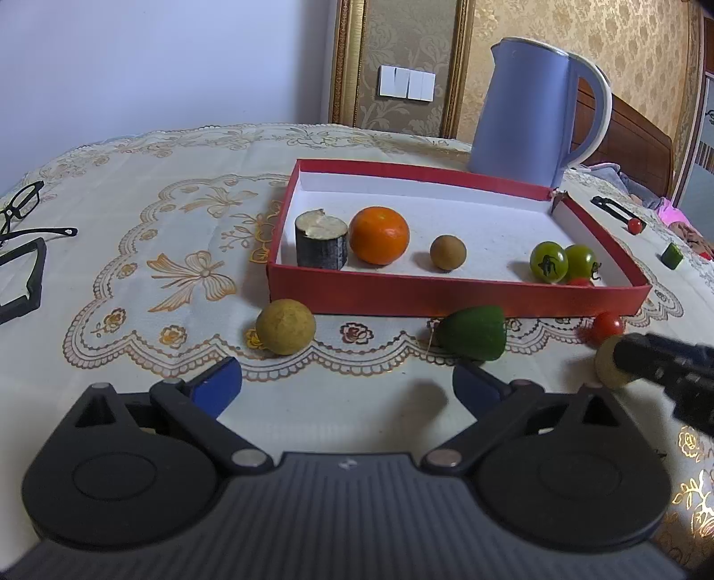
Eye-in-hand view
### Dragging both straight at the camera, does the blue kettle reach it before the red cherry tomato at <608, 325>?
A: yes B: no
B

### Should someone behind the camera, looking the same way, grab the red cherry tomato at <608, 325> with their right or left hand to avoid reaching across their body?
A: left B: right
B

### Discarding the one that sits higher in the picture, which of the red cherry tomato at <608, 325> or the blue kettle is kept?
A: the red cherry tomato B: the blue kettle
A

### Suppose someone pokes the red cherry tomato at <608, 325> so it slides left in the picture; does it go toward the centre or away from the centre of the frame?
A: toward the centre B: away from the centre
A

